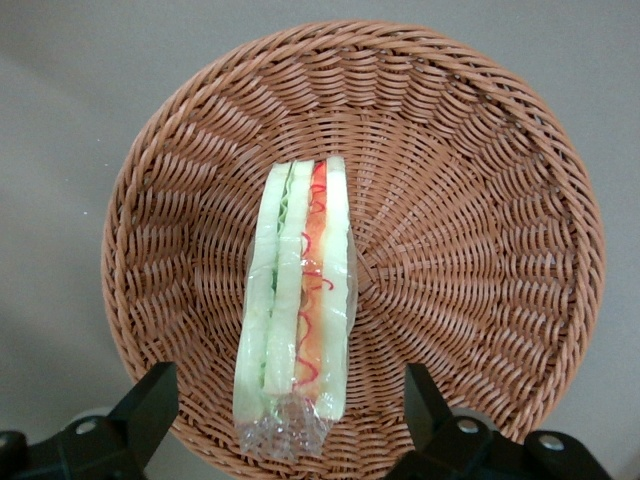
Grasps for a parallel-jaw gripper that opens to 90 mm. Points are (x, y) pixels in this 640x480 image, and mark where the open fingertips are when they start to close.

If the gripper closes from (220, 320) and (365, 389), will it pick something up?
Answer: Yes

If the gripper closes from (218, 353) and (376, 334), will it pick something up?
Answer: Yes

